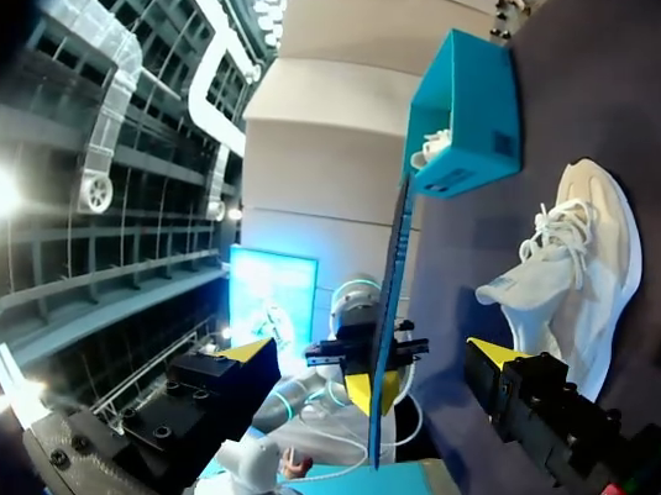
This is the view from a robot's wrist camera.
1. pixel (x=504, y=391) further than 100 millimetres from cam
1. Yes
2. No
2.
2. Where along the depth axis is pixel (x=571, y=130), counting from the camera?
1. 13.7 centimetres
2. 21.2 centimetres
2.
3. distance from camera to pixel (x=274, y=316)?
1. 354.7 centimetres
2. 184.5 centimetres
2.
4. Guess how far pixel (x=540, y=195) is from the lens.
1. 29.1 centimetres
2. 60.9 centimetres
1.
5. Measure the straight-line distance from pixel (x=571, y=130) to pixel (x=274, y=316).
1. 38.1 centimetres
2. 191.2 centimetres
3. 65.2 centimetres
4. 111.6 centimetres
2.
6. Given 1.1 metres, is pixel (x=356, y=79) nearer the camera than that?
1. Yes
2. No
2.
